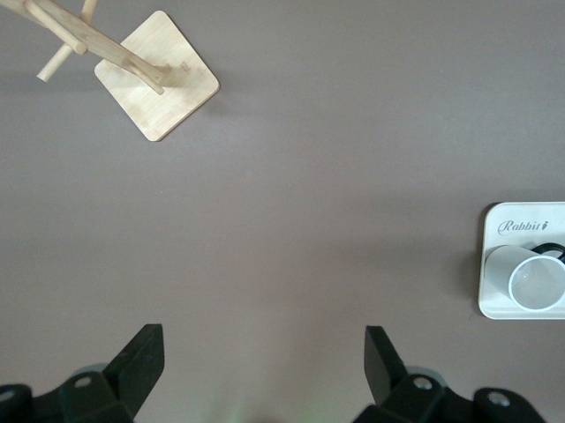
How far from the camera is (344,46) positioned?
57.6 cm

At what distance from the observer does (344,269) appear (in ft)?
2.092

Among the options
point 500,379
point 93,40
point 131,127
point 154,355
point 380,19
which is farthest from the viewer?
point 500,379

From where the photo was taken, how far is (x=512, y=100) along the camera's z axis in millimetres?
581

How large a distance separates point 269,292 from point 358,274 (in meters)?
0.171

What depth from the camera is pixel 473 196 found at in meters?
0.609

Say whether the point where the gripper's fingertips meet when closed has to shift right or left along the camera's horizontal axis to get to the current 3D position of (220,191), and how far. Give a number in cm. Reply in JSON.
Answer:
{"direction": "left", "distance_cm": 10.8}

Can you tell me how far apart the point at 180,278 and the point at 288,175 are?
0.925 feet

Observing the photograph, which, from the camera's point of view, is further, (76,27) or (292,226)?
(292,226)

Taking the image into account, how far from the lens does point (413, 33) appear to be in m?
0.569

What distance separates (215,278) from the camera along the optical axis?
648 mm

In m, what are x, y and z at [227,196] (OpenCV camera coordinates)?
(-0.105, -0.033, 0.623)

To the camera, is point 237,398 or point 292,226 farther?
point 237,398

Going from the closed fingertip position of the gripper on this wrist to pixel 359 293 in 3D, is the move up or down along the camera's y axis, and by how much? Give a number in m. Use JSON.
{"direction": "down", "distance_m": 0.084}

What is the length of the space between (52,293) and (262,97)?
55.5 centimetres

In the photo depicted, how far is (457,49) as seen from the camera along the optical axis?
0.571m

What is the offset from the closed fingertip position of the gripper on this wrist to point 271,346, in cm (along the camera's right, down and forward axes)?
(-1.7, 19.5, 50.2)

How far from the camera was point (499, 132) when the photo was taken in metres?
0.590

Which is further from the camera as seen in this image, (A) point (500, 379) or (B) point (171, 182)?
(A) point (500, 379)

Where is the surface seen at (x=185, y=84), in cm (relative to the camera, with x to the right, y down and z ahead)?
(-17.1, -22.5, 58.4)

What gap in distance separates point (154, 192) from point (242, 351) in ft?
1.144

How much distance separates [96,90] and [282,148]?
344 mm

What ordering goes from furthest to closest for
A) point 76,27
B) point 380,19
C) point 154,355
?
point 380,19 > point 76,27 > point 154,355

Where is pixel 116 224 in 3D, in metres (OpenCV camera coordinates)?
(-0.317, 0.017, 0.638)

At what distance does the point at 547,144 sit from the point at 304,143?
16.69 inches

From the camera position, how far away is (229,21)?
1.888 ft

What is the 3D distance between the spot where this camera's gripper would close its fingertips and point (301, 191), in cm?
46.7
